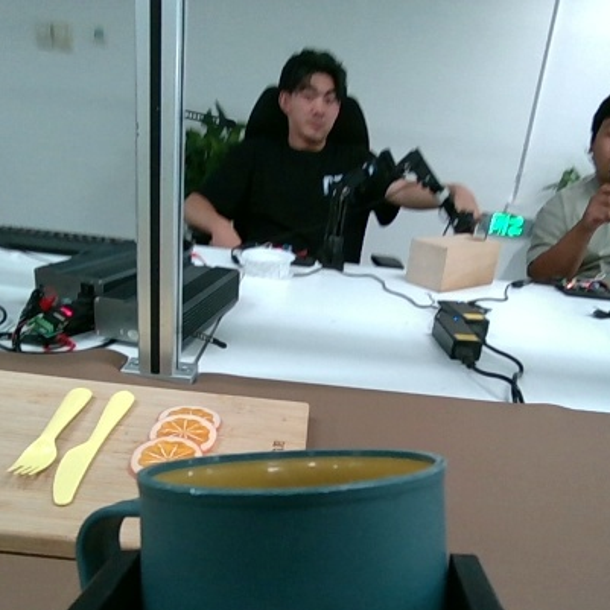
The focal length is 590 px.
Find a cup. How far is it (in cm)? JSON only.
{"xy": [292, 566], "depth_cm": 11.5}
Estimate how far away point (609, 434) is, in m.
0.653
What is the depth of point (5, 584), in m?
0.361
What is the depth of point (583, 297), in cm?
128.6
